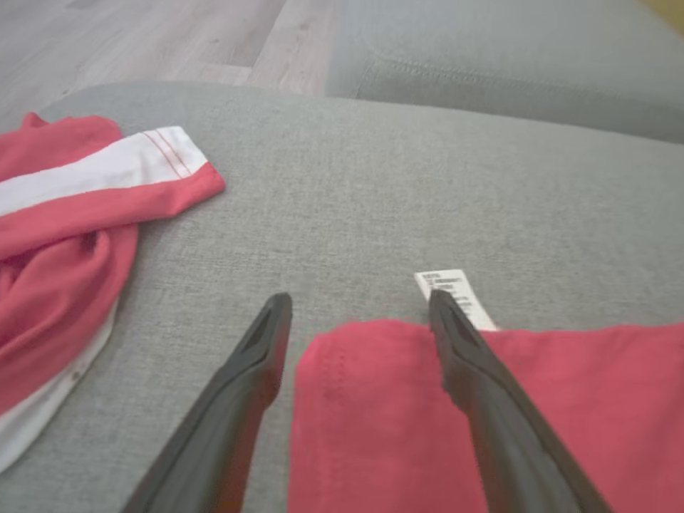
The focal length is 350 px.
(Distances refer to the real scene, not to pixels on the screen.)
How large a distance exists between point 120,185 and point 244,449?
148 millimetres

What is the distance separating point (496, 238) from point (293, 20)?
1.378 meters

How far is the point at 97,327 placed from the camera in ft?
0.424

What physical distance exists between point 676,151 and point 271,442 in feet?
1.127

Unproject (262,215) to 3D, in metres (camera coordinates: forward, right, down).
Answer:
(0.177, -0.039, -0.020)

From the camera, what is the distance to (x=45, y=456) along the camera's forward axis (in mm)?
110

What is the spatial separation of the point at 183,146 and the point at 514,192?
18.4 cm

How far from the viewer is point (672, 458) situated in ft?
0.345

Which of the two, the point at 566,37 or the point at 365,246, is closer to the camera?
the point at 365,246

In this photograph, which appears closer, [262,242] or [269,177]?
[262,242]

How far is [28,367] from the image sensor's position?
11.0 cm

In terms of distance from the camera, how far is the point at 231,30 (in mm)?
1160

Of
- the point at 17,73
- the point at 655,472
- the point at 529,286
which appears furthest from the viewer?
the point at 17,73

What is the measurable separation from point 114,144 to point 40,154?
1.34 inches

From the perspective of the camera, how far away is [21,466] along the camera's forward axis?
10.8 cm

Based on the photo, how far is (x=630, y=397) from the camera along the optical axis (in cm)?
11.5

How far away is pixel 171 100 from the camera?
0.256m

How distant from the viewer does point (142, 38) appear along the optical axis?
1.091m

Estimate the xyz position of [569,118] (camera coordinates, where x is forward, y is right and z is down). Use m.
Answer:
(0.398, 0.268, -0.163)

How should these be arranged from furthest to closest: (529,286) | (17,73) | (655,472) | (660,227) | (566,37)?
(17,73) > (566,37) > (660,227) > (529,286) > (655,472)

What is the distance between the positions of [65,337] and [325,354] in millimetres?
88

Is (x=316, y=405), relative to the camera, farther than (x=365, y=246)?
No

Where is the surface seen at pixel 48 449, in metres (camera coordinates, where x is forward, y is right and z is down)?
(0.111, -0.096, 0.063)
